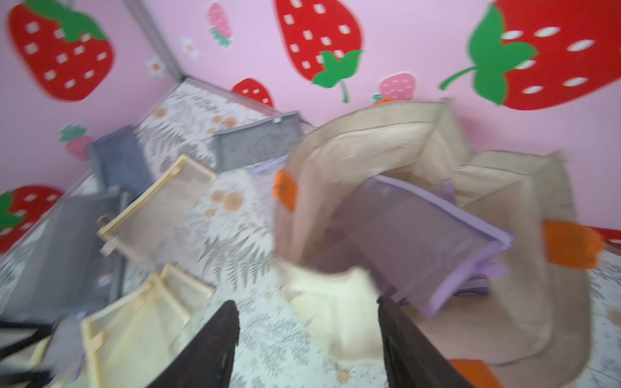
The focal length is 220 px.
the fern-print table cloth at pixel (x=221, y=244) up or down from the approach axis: down
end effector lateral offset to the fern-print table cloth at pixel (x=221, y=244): left 0.178 m
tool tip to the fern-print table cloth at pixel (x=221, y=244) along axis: 0.288 m
